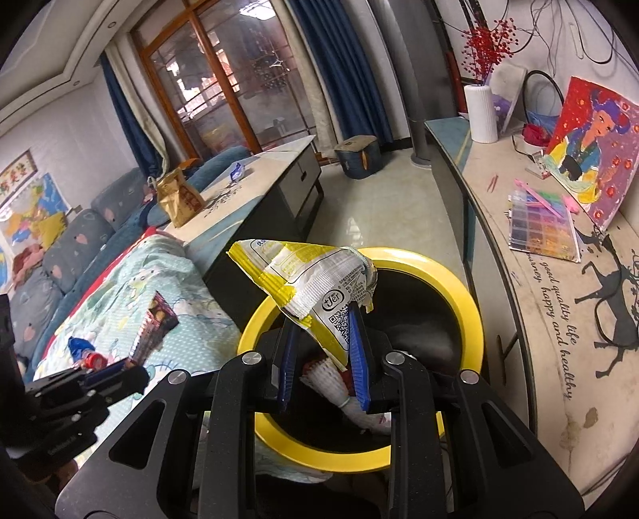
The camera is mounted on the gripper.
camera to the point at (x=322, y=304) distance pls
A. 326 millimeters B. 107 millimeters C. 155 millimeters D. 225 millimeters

B

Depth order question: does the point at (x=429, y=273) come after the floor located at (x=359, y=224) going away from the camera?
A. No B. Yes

A

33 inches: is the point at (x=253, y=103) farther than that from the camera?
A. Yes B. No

A

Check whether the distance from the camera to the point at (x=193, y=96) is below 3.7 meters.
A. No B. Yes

B

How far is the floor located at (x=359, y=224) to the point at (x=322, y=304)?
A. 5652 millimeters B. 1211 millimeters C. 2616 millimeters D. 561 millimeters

B

